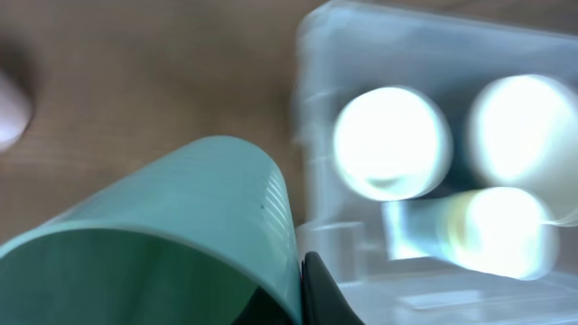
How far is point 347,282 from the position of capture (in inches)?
13.73

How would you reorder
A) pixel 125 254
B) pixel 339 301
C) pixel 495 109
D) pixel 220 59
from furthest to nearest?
1. pixel 220 59
2. pixel 495 109
3. pixel 125 254
4. pixel 339 301

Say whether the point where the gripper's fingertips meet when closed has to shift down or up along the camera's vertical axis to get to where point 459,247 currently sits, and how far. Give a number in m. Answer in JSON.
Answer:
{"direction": "down", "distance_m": 0.040}

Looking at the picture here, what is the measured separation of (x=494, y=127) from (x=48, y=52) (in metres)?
0.511

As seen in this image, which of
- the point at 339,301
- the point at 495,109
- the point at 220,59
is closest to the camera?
the point at 339,301

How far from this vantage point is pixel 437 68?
342 millimetres

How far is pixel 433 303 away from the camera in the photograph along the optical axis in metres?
0.368

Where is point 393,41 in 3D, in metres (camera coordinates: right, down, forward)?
(0.105, -0.124, 0.298)

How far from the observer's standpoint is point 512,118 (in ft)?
1.116

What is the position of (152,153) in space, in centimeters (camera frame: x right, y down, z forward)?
(-15.7, -1.0, 33.0)

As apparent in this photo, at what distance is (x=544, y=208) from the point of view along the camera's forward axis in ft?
1.103

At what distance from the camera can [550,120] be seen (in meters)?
0.347

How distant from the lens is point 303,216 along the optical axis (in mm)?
354

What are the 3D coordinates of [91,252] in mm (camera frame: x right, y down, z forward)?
(-69, 31, 101)

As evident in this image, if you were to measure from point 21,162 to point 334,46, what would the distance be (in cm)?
34.7

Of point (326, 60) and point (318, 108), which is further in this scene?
point (318, 108)

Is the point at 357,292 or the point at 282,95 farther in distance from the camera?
the point at 282,95

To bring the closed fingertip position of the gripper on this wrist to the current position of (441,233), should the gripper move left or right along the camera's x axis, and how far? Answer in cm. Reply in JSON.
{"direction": "right", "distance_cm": 13.9}

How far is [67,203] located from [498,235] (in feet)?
1.356

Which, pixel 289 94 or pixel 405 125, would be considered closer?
pixel 405 125

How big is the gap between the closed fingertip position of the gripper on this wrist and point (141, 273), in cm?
6.4

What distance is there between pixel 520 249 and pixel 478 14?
43.6 centimetres

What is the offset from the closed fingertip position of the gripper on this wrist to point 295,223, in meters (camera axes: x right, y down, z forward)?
(0.007, 0.038, 0.255)

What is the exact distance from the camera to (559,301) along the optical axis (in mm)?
410

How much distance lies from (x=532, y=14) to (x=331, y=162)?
0.501 metres

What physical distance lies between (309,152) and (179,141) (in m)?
0.157

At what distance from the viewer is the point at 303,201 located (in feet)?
1.173
